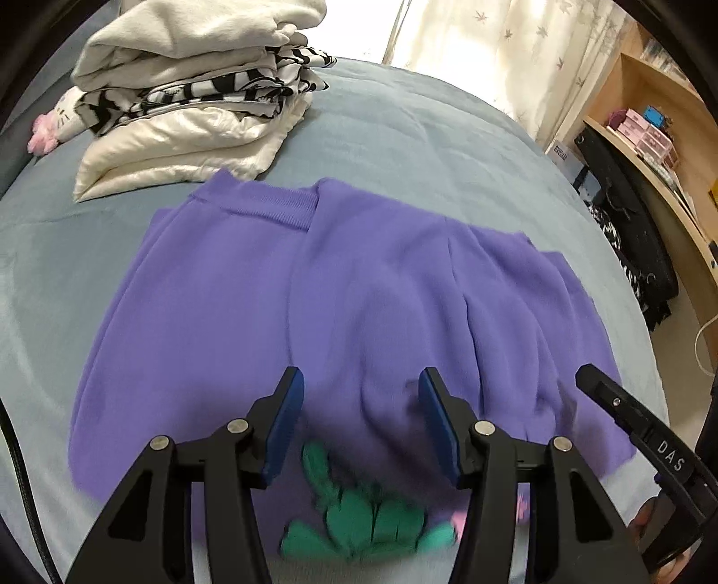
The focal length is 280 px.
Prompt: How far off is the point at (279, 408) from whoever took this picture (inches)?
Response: 3.4 inches

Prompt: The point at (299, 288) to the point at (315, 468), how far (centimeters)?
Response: 10.7 centimeters

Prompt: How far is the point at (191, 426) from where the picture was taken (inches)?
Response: 4.6 inches

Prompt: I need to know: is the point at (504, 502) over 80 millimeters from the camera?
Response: No

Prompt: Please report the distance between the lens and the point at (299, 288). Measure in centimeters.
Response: 17.1 centimeters

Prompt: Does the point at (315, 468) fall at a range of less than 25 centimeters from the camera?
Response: Yes

